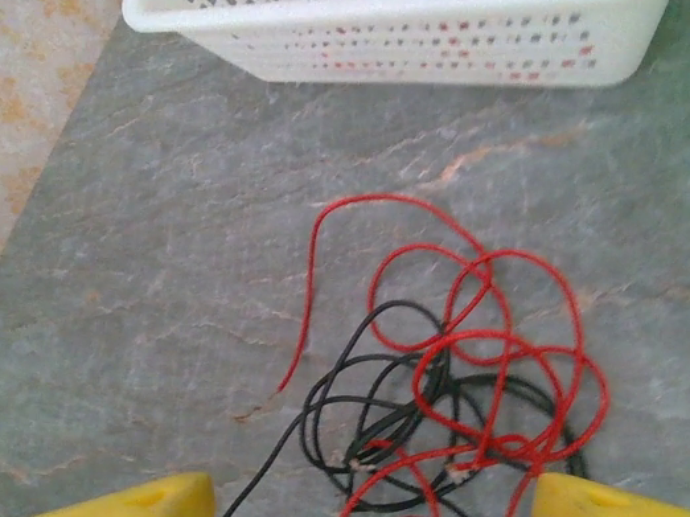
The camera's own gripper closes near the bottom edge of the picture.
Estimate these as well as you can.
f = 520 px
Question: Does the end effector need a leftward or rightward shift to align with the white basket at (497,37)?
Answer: right

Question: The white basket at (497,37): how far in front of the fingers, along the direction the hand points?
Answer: Around 20.9 centimetres forward.

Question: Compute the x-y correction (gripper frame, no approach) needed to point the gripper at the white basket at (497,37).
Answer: It's 5.9 centimetres right and 8.0 centimetres up.

